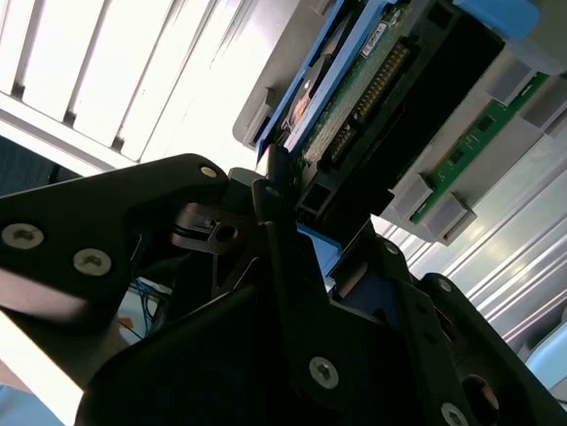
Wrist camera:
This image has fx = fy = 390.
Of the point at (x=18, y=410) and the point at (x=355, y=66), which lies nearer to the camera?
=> The point at (x=355, y=66)
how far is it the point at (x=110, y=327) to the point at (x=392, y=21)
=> About 109 millimetres
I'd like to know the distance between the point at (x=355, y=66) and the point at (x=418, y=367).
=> About 94 millimetres
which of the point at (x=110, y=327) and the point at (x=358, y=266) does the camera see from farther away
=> The point at (x=358, y=266)
